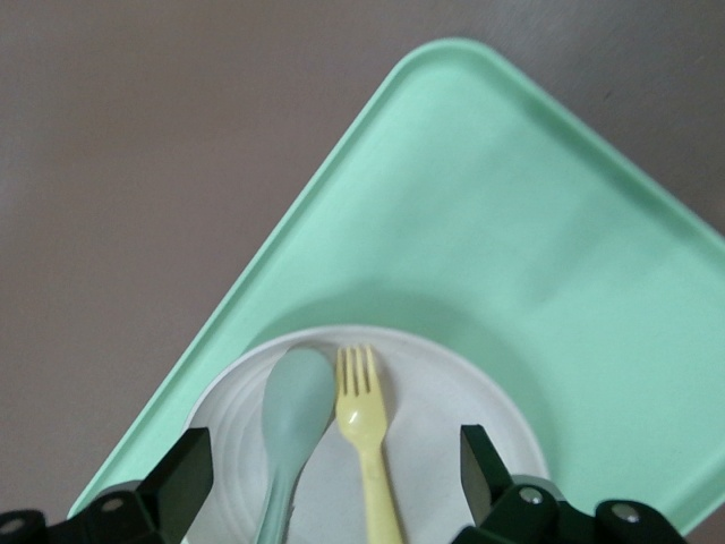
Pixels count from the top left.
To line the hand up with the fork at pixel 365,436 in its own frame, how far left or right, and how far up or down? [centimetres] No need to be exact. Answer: right 1, down 4
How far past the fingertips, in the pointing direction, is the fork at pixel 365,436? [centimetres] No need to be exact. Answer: 7
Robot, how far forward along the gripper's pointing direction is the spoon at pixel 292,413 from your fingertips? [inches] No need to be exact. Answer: 2
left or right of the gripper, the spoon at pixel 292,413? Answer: left
